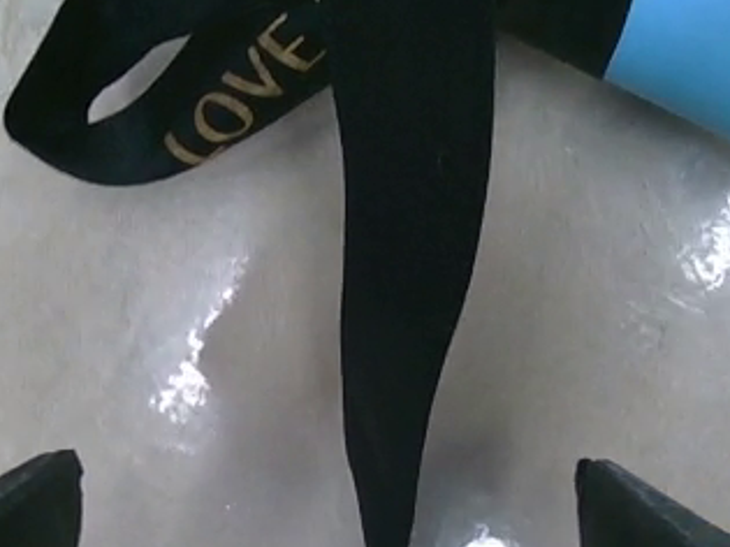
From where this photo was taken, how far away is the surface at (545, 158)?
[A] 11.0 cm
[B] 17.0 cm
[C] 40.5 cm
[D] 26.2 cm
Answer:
[B] 17.0 cm
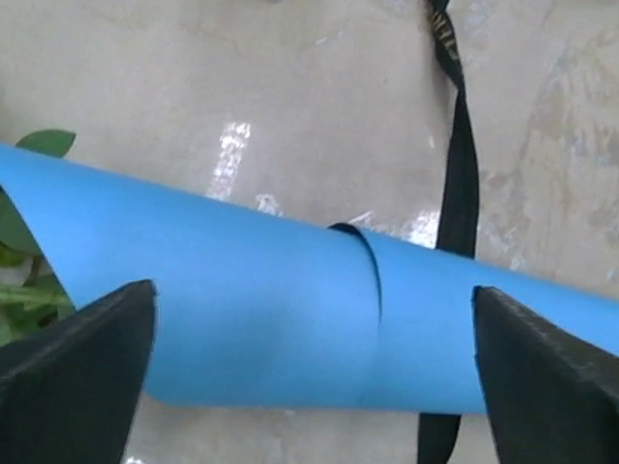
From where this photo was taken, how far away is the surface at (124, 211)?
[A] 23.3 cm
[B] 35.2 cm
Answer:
[A] 23.3 cm
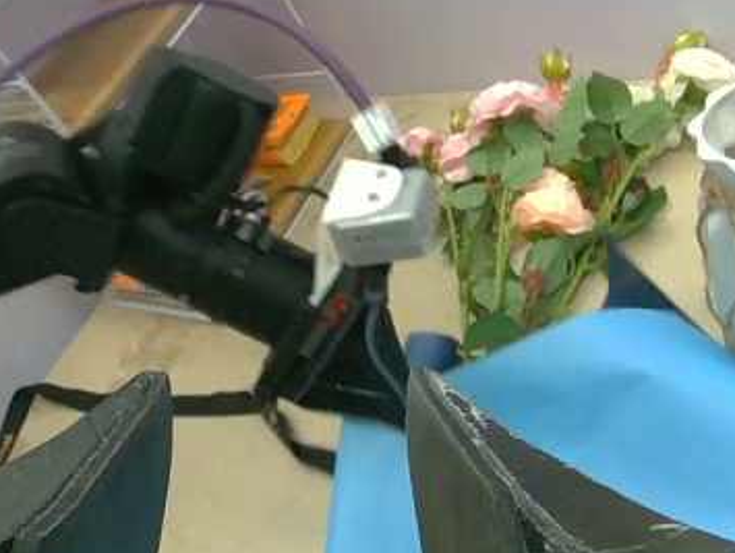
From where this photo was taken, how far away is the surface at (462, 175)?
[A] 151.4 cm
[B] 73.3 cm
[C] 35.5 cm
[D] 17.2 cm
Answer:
[B] 73.3 cm
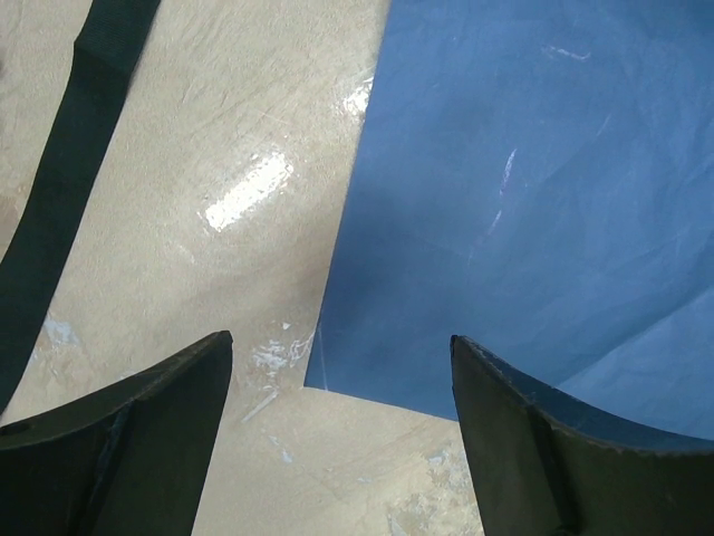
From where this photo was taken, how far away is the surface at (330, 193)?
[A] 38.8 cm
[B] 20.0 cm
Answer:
[B] 20.0 cm
